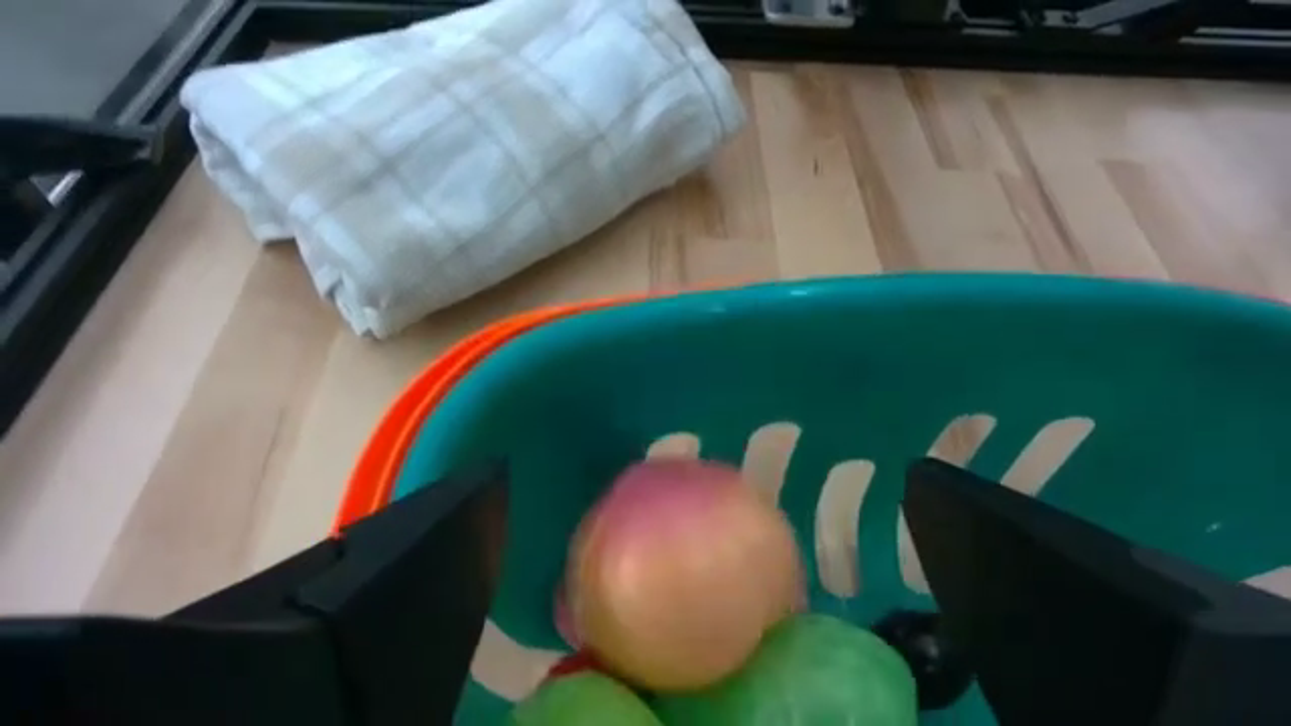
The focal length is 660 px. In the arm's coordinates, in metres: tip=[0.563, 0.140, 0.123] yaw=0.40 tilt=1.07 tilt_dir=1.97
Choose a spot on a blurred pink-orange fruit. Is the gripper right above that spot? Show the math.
Blurred pink-orange fruit: at (676, 571)
Spot straight below the gripper: (699, 576)
Gap right in the picture ≈ -0.005 m
Gap up in the picture ≈ 0.001 m
Picture right, in the arm's axes = (cos(yaw), sin(yaw)) = (cos(0.40), sin(0.40)) = (0.921, 0.389)
Picture up, in the arm's axes = (-sin(yaw), cos(yaw)) = (-0.389, 0.921)
Move = gap right · picture right + gap up · picture up = -0.005 · (0.921, 0.389) + 0.001 · (-0.389, 0.921) = (-0.005, -0.001) m
Target = tip + move = (0.563, 0.140) + (-0.005, -0.001) = (0.558, 0.139) m
Length of the move = √((-0.005)² + (-0.001)²) = 0.005 m
Lined up (within 0.02 m)? 0.005 < 0.02, so yes
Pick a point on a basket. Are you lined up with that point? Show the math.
Basket: at (1049, 404)
Spot straight below the gripper: (699, 576)
Gap right in the picture ≈ 0.091 m
Gap up in the picture ≈ 0.045 m
Picture right, in the arm's axes = (cos(yaw), sin(yaw)) = (cos(0.40), sin(0.40)) = (0.921, 0.389)
Picture up, in the arm's axes = (-sin(yaw), cos(yaw)) = (-0.389, 0.921)
Move = gap right · picture right + gap up · picture up = 0.091 · (0.921, 0.389) + 0.045 · (-0.389, 0.921) = (0.066, 0.077) m
Target = tip + move = (0.563, 0.140) + (0.066, 0.077) = (0.629, 0.217) m
Length of the move = √(0.066² + 0.077²) = 0.101 m
Lined up (within 0.02 m)? 0.101 ≥ 0.02, so no
